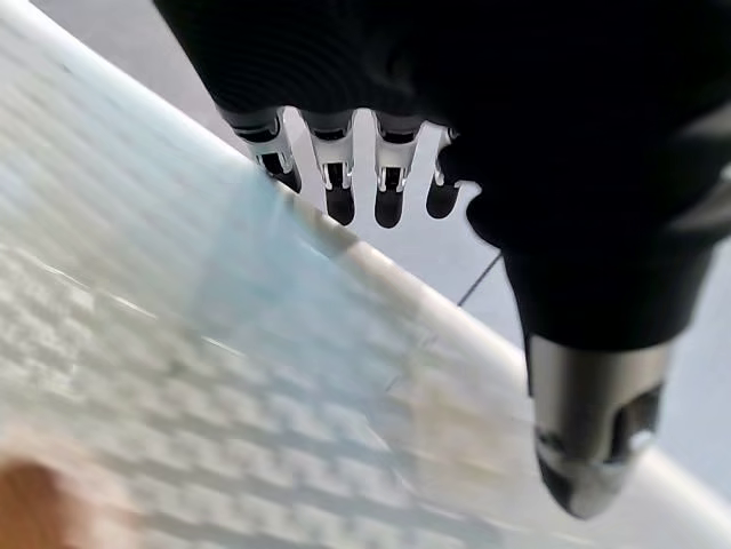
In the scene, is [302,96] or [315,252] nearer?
[302,96]

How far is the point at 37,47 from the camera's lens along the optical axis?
0.451 feet

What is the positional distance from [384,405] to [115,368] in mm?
94

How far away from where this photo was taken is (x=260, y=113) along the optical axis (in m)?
0.110

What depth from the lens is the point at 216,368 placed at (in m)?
0.111

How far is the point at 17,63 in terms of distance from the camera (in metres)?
0.135

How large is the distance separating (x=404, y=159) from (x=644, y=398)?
126 mm

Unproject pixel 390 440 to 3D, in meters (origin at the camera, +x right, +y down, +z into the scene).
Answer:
(0.008, 0.065, 0.160)

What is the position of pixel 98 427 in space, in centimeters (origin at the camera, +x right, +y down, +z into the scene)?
(-7.5, 3.6, 9.9)

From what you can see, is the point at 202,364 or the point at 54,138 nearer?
the point at 202,364

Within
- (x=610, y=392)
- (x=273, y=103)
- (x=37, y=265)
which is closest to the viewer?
(x=610, y=392)

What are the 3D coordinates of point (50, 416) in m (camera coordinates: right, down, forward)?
(-0.086, 0.032, 0.095)

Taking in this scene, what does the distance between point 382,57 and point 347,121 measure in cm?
7.0

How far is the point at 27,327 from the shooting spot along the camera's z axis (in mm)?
98

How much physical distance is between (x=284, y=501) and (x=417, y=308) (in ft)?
0.300

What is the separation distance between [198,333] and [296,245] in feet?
0.204

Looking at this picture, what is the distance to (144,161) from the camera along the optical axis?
0.494 ft

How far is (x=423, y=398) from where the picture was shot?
0.165 metres

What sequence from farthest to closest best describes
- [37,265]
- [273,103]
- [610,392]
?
1. [37,265]
2. [273,103]
3. [610,392]

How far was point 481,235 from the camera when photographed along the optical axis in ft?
0.224

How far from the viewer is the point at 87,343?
0.337 feet
